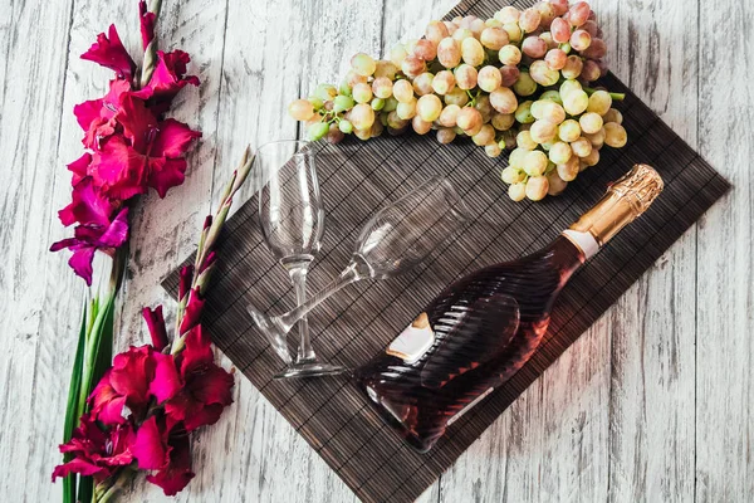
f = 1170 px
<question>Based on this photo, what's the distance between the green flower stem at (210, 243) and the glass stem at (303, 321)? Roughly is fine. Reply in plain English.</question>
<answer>My estimate is 4 inches.</answer>
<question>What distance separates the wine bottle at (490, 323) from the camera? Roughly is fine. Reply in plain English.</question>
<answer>That's 38 inches.</answer>
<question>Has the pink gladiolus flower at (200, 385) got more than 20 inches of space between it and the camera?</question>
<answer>yes</answer>
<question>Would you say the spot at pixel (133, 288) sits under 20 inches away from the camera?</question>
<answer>no</answer>
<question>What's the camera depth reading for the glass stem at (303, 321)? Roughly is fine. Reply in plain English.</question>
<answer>About 40 inches from the camera.</answer>
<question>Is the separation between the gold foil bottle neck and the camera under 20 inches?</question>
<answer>no</answer>
